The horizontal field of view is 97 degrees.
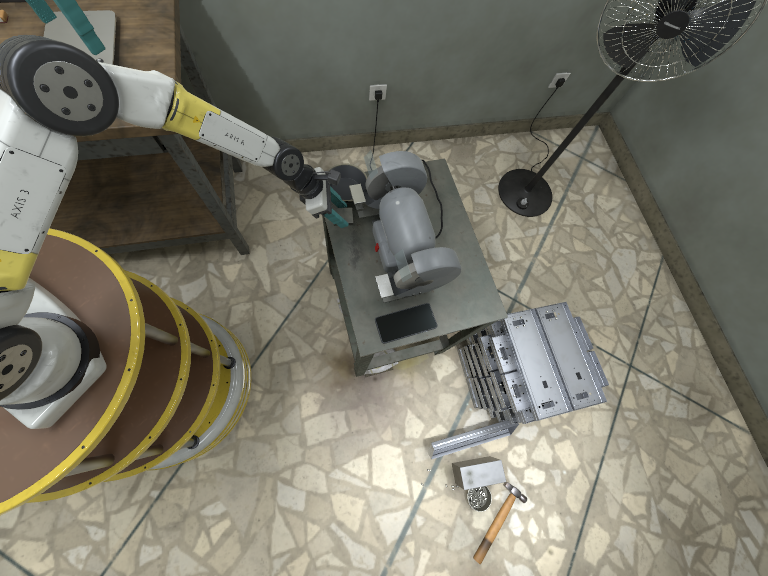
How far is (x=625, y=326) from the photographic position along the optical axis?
1.80 meters

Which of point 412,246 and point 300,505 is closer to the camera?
point 412,246

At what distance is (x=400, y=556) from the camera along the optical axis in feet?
4.50

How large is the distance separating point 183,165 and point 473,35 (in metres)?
1.33

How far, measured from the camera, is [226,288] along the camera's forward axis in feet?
5.44

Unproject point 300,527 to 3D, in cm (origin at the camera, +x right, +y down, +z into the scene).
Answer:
(-33.4, 95.7, 136.9)

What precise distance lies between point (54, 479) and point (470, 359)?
52.22 inches

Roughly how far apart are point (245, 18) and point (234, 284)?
1.08 metres

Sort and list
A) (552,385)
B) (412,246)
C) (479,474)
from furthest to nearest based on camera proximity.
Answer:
(479,474), (552,385), (412,246)

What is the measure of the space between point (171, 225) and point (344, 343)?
0.92 m

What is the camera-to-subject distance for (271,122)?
1738mm

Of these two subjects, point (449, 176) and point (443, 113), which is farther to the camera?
point (443, 113)

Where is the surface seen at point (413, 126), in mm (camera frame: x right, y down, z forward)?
(169, -924, 1960)

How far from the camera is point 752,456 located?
164.2cm

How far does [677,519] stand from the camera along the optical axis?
1517mm

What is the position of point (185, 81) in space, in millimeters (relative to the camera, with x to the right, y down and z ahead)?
(-842, -876, 1453)

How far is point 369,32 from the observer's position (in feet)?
4.64

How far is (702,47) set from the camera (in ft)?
3.64

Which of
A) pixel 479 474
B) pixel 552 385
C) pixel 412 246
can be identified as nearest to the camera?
pixel 412 246

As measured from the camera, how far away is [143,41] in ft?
3.12

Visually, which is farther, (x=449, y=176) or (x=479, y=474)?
(x=479, y=474)

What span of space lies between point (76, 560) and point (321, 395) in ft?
3.41

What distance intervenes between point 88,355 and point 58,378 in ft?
0.19
